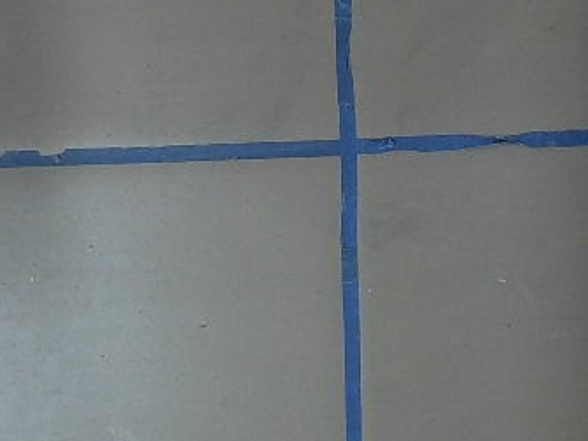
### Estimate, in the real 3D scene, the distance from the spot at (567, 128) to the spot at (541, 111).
My estimate is 2.0cm.

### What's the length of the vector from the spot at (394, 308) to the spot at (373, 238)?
Roughly 4.7cm in a straight line.

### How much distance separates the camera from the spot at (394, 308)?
About 51.3cm from the camera.

